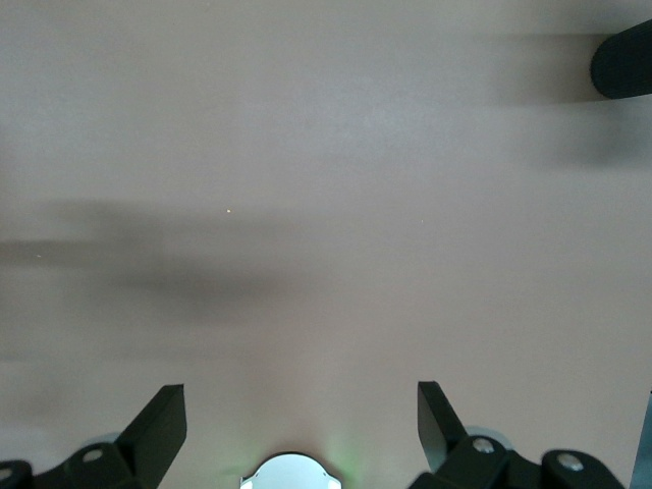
Seen from the camera, the point at 556,474 lies at a depth of 92 mm.
Straight-line distance, the point at 556,474 to the point at 387,82: 589 mm.
The point at 590,259 lies at a distance from the point at 70,447 of about 983 mm.
The distance between the lens and the point at 237,108 is 596 mm.
The distance from the camera to the point at 590,259 comes out to 670 mm.
The camera sees the point at 387,82 at a depth of 596 mm.
The distance from the camera to the point at 70,447 is 712 mm.
From the lens, the point at 634,245 is about 667 mm away.
